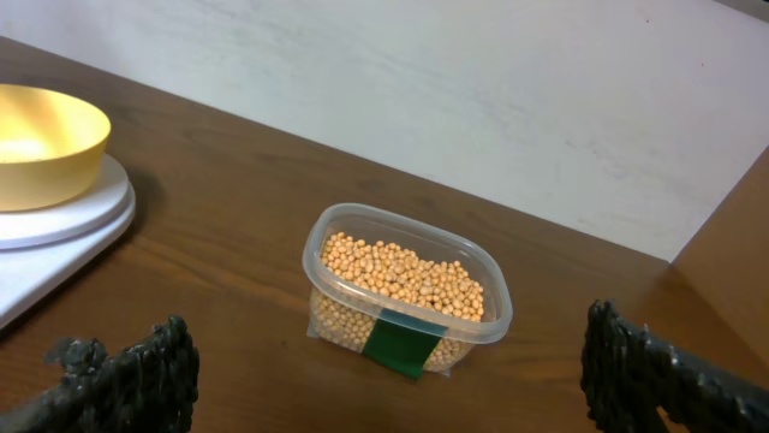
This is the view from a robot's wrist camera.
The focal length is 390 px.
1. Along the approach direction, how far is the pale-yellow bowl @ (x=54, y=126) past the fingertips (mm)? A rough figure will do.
241mm
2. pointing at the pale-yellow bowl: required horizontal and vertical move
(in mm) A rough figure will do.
267mm left / 6mm up
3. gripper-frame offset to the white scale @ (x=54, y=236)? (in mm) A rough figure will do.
222mm left / 51mm down / 159mm forward
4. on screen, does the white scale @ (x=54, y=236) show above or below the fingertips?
above
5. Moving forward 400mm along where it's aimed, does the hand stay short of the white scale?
no
